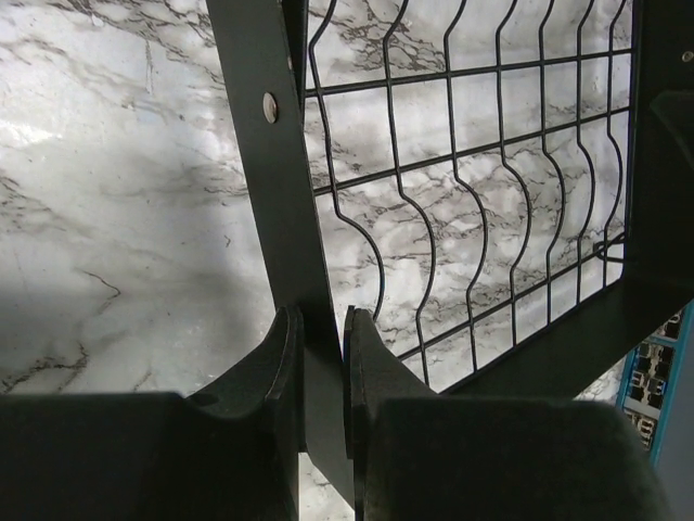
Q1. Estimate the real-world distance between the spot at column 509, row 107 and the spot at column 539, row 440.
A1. Roughly 10.4 inches.

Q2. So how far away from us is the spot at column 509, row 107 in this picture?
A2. The camera is 10.1 inches from the spot at column 509, row 107.

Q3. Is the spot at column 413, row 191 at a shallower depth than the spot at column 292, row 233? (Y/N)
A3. N

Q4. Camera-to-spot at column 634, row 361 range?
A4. 15.8 inches, roughly.

